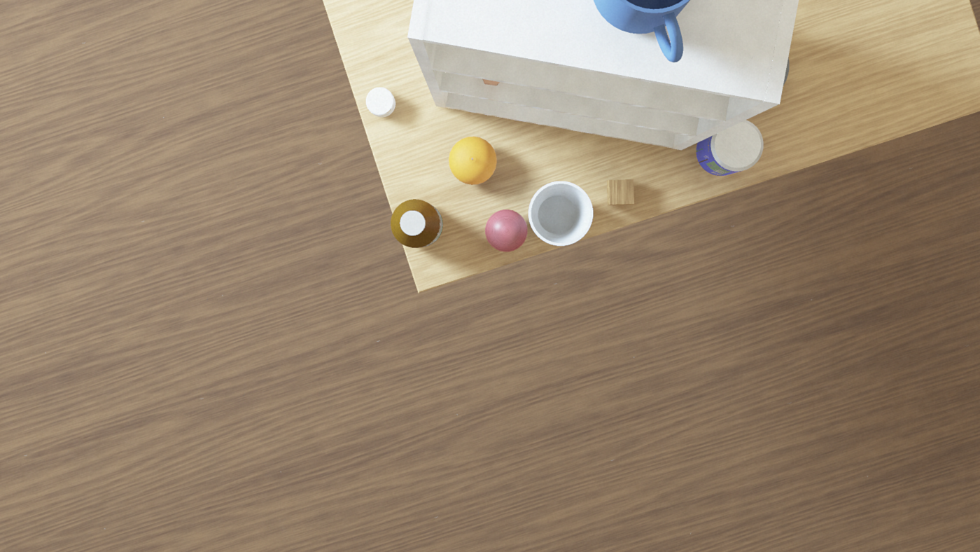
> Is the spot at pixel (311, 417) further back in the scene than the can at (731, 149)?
Yes.
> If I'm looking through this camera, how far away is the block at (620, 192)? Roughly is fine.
Around 1.7 m.
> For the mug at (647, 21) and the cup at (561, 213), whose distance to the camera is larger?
The cup.
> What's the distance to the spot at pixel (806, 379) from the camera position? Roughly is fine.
Around 2.5 m.
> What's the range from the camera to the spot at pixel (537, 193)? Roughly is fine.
Around 1.6 m.
